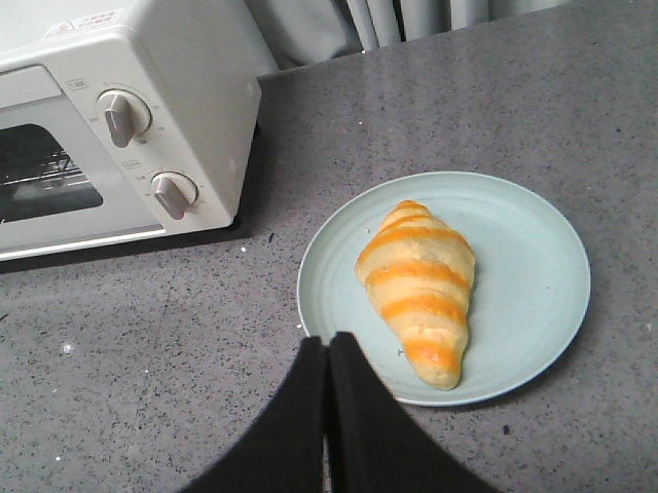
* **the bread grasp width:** 7.4 cm
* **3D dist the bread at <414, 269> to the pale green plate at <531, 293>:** 8.6 cm
